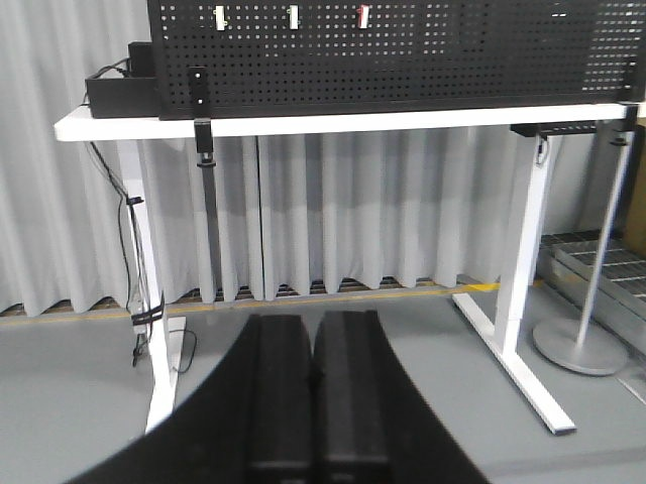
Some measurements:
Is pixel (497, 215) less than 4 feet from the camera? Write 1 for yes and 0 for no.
0
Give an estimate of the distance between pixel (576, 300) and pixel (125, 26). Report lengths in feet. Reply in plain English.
As the crow flies, pixel (576, 300) to pixel (125, 26) is 5.9 feet.
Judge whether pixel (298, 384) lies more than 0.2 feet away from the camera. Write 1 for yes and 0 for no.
1
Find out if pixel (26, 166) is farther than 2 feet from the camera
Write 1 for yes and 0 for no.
1
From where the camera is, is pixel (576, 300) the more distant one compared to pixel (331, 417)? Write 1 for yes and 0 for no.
1
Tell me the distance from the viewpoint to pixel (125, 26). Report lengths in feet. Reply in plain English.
Pixel (125, 26) appears at a camera distance of 4.9 feet.
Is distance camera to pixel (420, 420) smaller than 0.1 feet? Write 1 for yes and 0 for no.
0
